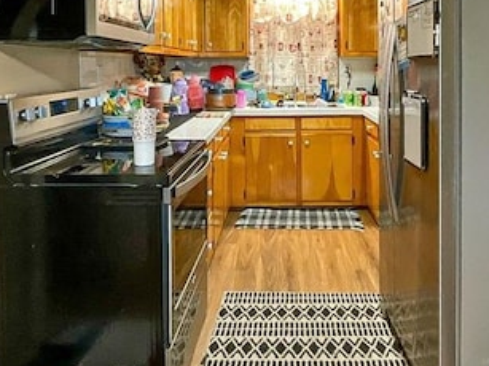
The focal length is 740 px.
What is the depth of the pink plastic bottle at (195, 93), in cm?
607.4
